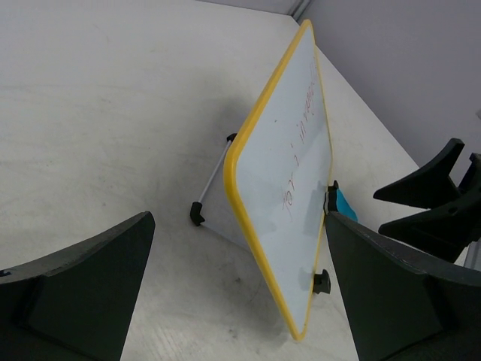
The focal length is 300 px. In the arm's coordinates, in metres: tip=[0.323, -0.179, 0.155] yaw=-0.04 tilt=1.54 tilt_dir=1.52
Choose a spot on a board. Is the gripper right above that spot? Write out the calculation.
Board: pixel (278, 162)
Going straight down, the gripper lands at: (159, 297)
Error right in the image ≈ 0.046 m
Error up in the image ≈ 0.076 m
Image right, in the arm's axes = (cos(yaw), sin(yaw)) = (cos(-0.04), sin(-0.04)) = (0.999, -0.040)
Image up, in the arm's axes = (-sin(yaw), cos(yaw)) = (0.040, 0.999)
Move = error right × image right + error up × image up = 0.046 × (0.999, -0.040) + 0.076 × (0.040, 0.999) = (0.049, 0.074) m
Goal = tip + move = (0.323, -0.179) + (0.049, 0.074) = (0.372, -0.105) m
Distance to move = √(0.049² + 0.074²) = 0.089 m
Lined up (within 0.02 m)? 0.089 ≥ 0.02, so no
